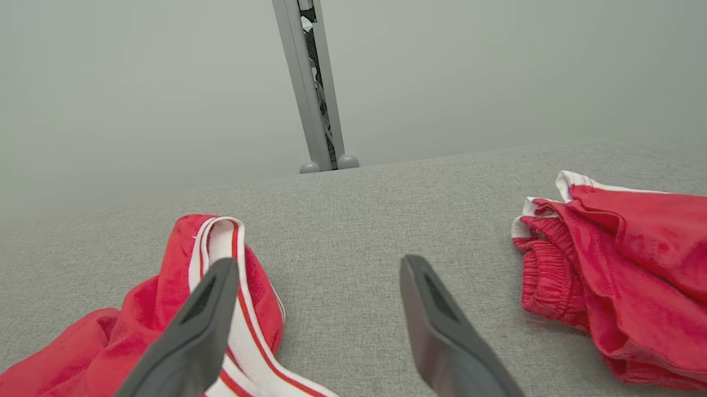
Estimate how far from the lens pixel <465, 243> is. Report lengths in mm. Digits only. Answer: 301
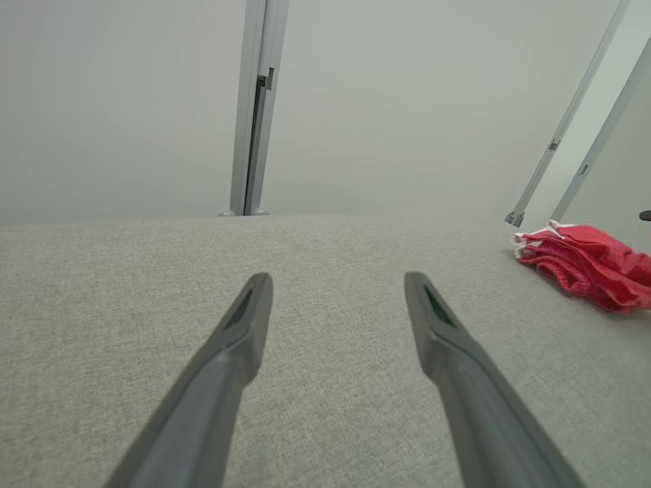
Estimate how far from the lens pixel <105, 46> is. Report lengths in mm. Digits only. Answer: 455
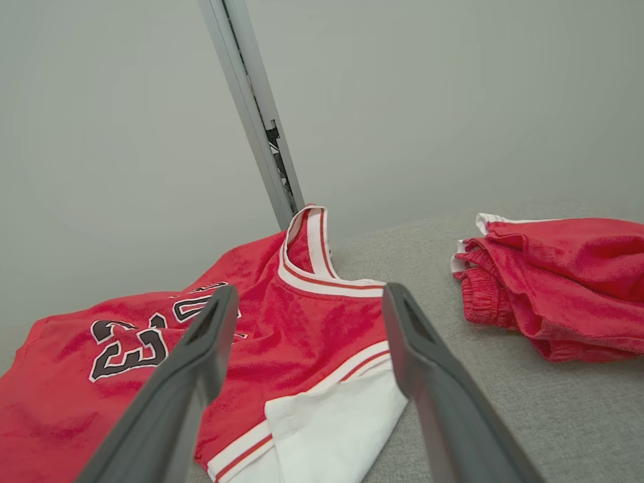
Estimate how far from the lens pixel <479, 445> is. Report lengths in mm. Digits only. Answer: 60
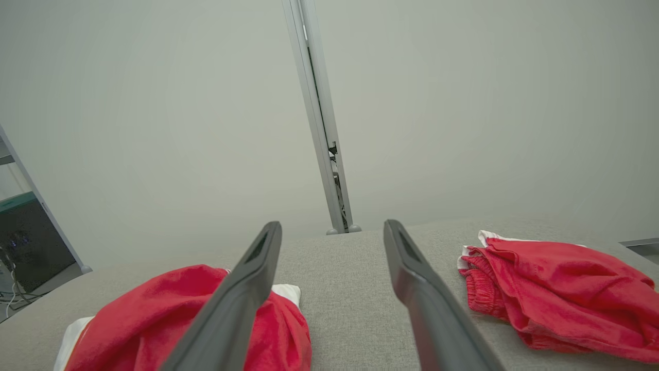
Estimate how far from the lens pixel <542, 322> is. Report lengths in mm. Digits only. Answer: 183
